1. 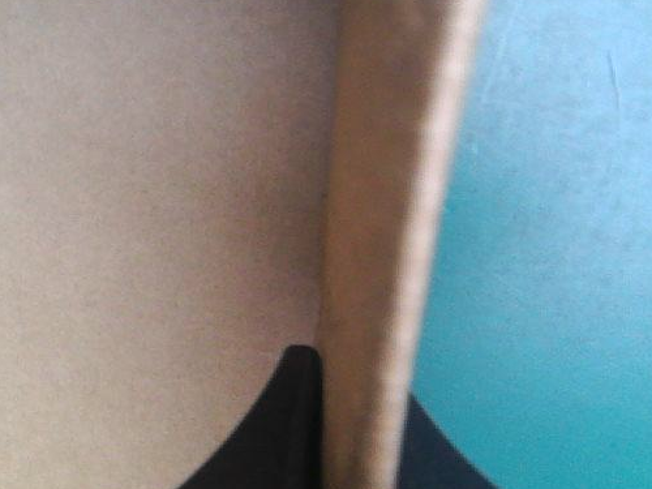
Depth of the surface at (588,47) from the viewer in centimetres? approximately 14.2 cm
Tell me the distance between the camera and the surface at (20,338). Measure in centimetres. approximately 16.0 cm
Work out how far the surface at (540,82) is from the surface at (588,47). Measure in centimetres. approximately 1.2 cm
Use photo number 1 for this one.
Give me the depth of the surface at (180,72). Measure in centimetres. approximately 13.5 cm
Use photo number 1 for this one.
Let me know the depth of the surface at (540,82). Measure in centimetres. approximately 14.5 cm
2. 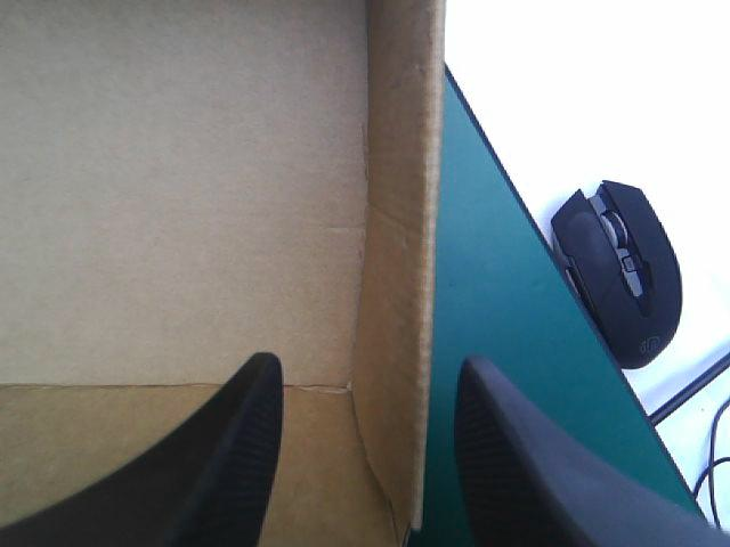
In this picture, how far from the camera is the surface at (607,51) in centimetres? approximately 29.8 cm
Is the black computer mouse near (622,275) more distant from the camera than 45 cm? no
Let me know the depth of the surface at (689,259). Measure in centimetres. approximately 31.8 cm
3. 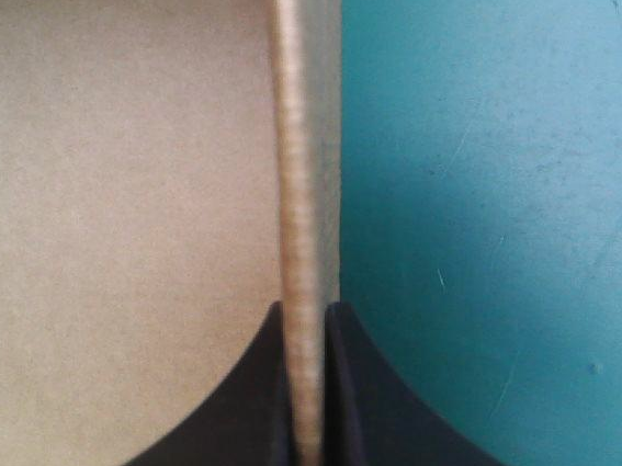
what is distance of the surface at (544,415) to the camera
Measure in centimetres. approximately 25.8 cm
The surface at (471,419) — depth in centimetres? approximately 27.1 cm
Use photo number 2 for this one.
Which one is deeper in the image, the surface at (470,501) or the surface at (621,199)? the surface at (621,199)
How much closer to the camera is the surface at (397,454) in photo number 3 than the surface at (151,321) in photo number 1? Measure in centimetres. 8.9 cm
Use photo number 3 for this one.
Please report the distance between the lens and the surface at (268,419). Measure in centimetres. approximately 7.6 cm
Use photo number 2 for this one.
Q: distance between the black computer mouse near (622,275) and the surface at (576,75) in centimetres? approximately 10.6 cm
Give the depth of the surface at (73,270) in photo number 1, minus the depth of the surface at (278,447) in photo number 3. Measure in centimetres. 8.3 cm
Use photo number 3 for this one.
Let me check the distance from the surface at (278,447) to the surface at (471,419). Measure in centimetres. approximately 22.6 cm
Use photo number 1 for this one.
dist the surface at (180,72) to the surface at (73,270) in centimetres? approximately 5.4 cm
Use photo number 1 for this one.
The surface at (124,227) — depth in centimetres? approximately 14.9 cm
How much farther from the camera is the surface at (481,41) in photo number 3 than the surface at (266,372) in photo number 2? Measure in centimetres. 17.9 cm
